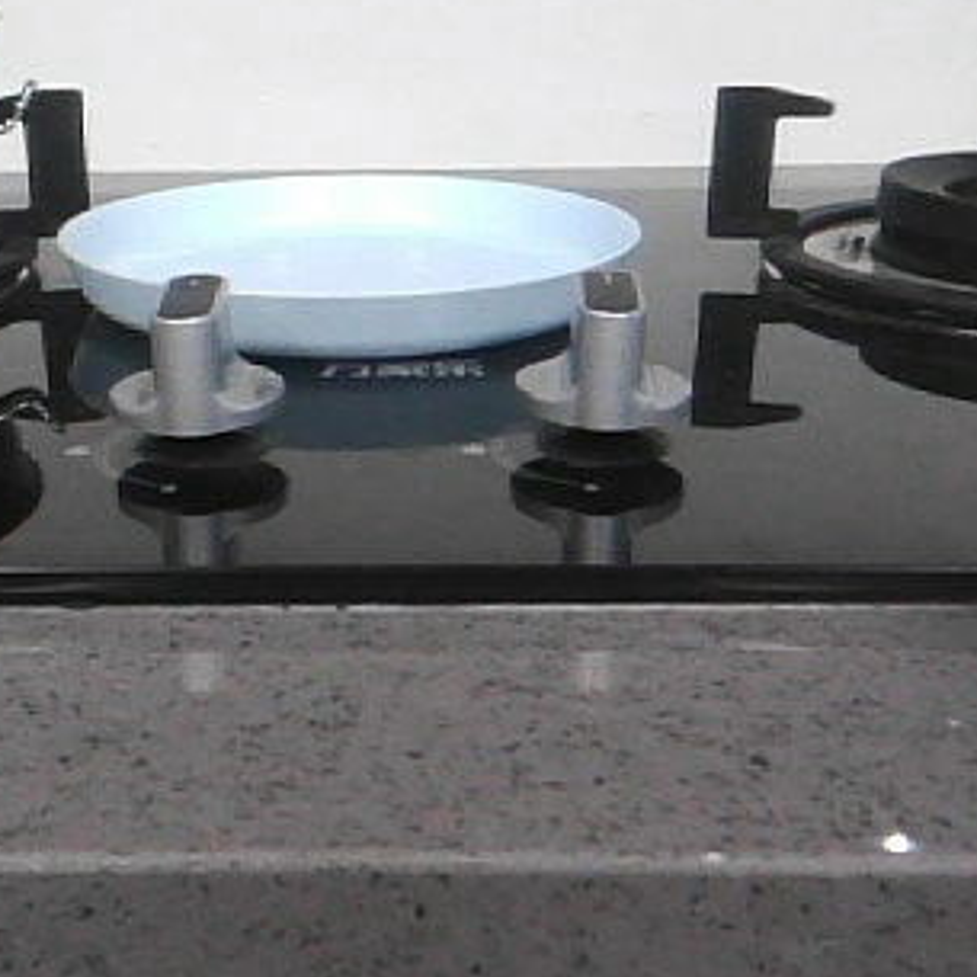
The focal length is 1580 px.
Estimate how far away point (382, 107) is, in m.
0.78
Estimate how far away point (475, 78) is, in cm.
76.7
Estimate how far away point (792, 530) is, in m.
0.85
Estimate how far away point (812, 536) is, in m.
0.85
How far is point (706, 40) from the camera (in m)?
0.76
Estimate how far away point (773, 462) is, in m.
0.83
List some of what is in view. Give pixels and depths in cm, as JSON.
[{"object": "black glass cooktop", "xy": [379, 482], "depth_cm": 85.2}]
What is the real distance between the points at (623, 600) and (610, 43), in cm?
53.1
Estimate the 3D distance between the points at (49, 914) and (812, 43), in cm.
66.7
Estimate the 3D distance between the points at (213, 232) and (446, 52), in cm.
25.4
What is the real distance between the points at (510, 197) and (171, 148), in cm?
27.8
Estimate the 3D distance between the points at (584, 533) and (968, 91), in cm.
52.9
